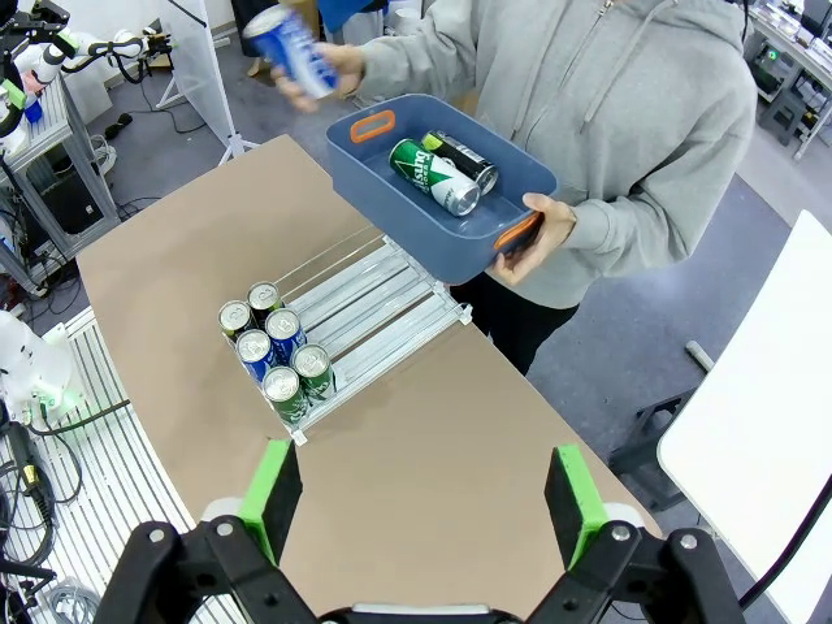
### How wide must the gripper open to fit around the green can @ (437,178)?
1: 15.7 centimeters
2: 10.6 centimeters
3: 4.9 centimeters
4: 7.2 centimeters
3: 4.9 centimeters

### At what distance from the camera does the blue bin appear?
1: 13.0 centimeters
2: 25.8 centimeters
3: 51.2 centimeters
3: 51.2 centimeters

